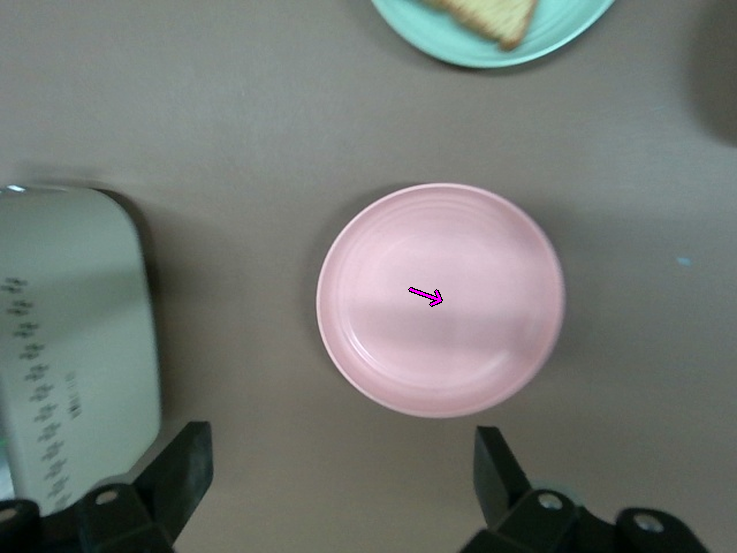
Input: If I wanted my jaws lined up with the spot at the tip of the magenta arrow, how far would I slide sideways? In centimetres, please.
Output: 6.8 right
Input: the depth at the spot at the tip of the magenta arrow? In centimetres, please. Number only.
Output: 38.3
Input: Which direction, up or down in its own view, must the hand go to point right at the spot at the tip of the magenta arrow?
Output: up
